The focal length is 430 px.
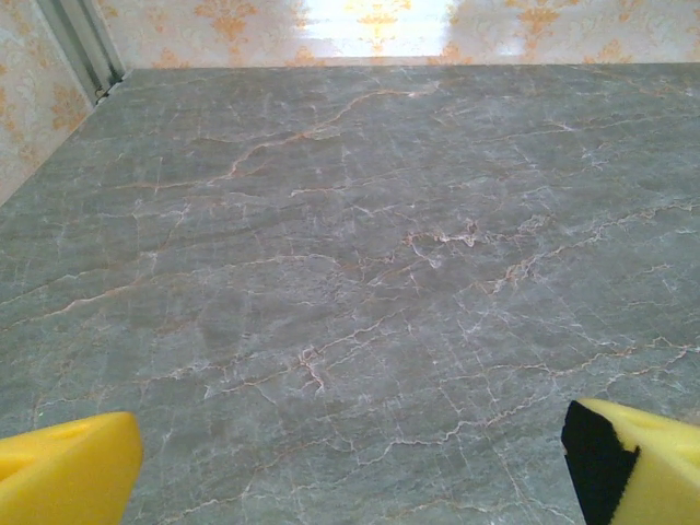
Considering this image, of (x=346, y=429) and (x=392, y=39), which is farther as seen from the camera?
(x=392, y=39)

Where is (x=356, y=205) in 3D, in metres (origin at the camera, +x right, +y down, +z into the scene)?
(0.007, -0.035, 0.258)

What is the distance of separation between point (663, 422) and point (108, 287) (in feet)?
0.776

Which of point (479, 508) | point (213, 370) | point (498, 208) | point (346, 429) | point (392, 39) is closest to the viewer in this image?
point (479, 508)

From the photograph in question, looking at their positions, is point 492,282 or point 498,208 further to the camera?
point 498,208

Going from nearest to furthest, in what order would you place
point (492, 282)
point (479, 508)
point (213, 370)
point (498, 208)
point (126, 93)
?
point (479, 508)
point (213, 370)
point (492, 282)
point (498, 208)
point (126, 93)

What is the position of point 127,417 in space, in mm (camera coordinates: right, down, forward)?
(-46, 33, 91)

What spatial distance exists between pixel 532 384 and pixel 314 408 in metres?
0.090

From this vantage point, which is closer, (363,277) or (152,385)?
(152,385)

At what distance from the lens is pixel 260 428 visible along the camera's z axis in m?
0.171

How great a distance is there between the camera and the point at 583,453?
0.085 m

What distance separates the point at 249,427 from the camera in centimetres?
17.1

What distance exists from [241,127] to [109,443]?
0.281m

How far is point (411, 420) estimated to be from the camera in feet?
0.555

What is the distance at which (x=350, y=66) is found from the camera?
0.387 metres

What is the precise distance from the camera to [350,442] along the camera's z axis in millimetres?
165

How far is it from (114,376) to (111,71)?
1.245 feet

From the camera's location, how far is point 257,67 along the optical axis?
1.311 feet

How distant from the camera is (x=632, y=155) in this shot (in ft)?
0.895

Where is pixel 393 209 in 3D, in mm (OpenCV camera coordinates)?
(28, -32, 253)

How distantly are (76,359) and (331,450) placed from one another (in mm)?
127

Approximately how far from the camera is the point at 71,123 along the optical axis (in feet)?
1.368

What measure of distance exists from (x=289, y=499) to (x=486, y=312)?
0.381 ft
